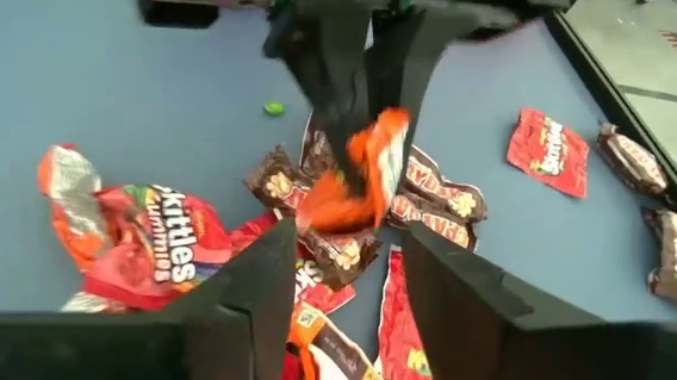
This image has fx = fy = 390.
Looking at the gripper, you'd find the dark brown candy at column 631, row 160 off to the right in this shot.
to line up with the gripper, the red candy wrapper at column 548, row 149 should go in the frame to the left.
